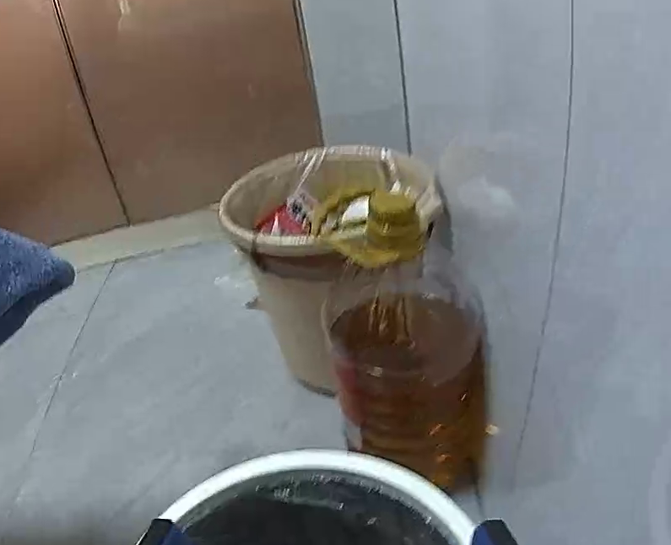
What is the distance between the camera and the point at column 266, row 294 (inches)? 25.8 inches
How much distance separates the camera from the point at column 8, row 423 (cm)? 77.8 centimetres
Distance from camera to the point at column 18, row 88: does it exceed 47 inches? no
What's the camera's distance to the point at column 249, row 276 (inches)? 39.9 inches
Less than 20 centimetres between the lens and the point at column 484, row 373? no
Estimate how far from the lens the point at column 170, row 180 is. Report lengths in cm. 106.2 centimetres
